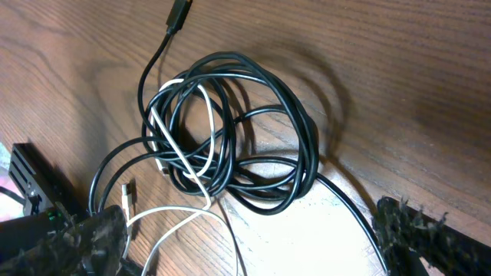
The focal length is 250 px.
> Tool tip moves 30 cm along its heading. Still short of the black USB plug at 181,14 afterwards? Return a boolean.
False
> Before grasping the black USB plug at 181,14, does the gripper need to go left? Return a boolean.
True
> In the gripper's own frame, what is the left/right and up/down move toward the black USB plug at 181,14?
Left: 5.6 cm / up: 7.9 cm
